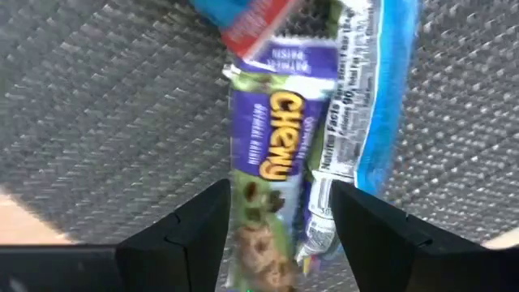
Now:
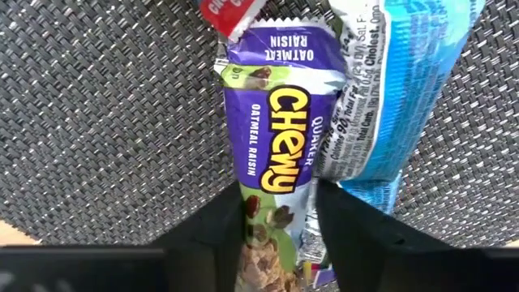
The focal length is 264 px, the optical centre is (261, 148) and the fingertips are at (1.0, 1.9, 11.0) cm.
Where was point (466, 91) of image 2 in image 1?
[460, 93]
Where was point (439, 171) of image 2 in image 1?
[439, 164]
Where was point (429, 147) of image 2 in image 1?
[430, 142]
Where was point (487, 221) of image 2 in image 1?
[483, 212]
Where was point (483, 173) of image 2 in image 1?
[477, 167]
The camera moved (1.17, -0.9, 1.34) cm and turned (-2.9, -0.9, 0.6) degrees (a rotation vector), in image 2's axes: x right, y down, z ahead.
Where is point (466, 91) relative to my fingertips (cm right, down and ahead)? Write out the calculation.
Match in image 1: (460, 93)
Lens distortion: small
With the camera's turn undone = (460, 93) rotated by (2.9, 0.9, -0.6) degrees = (468, 76)
Shift in y = 76 - 91 = -15 px
Pixels from centre = 76 - 148 = -72 px
Depth = (focal length · move down - pixels from centre · move ahead) / shift = (264 · (-0.9) - (-72) · 1.34) / (-15) = (-237.6 - (-96.48)) / (-15) = -141.12 / (-15) = 9.4 cm
Right of the camera ≈ 7.4 cm
Down from the camera ≈ -2.1 cm
From the fingertips = (right, down, depth) - fingertips = (7.4, -2.1, 9.4) - (1.0, 1.9, 11.0) = (6.4, -4.0, -1.6) cm
Is that point where the fingertips would close? no
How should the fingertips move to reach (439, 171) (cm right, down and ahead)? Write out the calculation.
Match in image 1: (439, 164)
Lens distortion: small
With the camera's turn undone = (439, 164) rotated by (2.9, 0.9, -0.6) degrees = (445, 149)
Shift in y = 149 - 171 = -22 px
Pixels from centre = 149 - 148 = 1 px
Depth = (focal length · move down - pixels from centre · move ahead) / shift = (264 · (-0.9) - 1 · 1.34) / (-22) = (-237.6 - 1.34) / (-22) = -238.94 / (-22) = 10.9 cm
Right of the camera ≈ 7.5 cm
Down from the camera ≈ 1.0 cm
From the fingertips = (right, down, depth) - fingertips = (7.5, 1.0, 10.9) - (1.0, 1.9, 11.0) = (6.5, -0.9, -0.1) cm
Is that point where the fingertips would close? no
